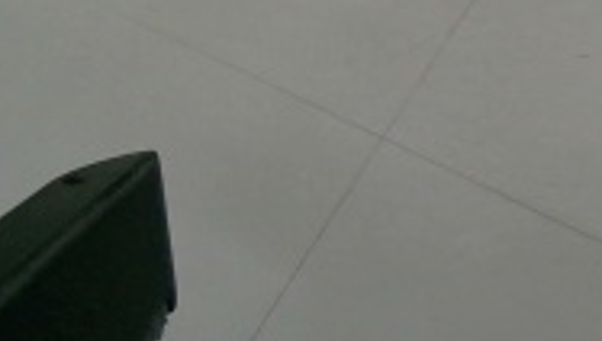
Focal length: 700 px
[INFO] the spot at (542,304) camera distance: 18 cm.
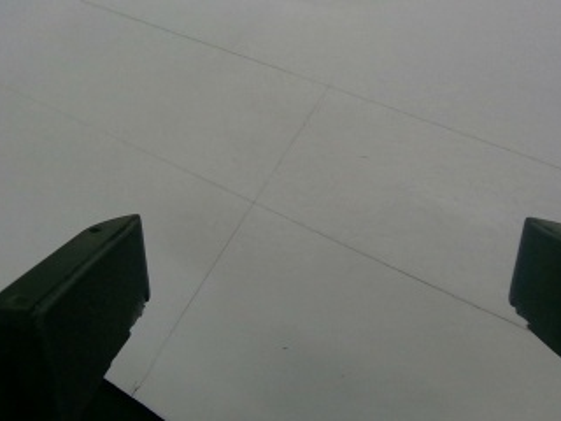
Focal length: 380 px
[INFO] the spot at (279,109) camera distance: 24 cm.
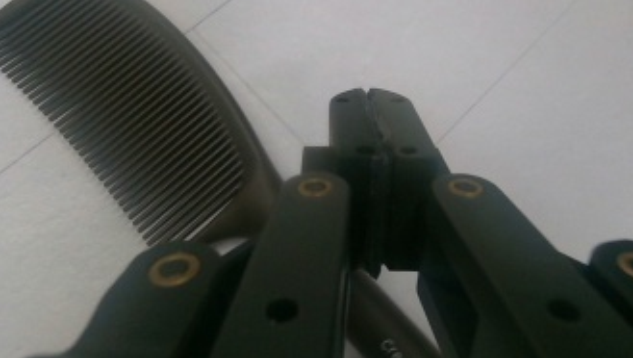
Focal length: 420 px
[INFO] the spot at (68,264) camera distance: 14 cm.
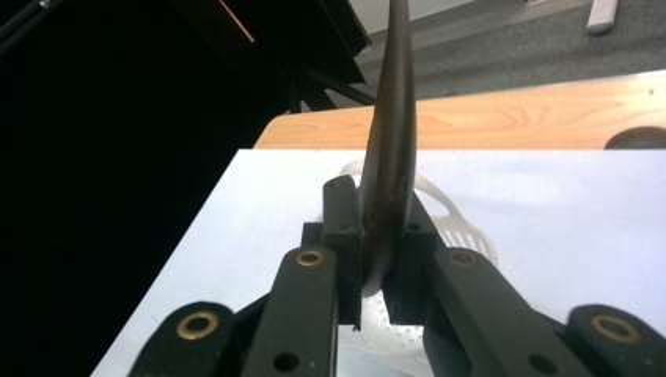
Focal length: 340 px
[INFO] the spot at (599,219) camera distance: 25 cm.
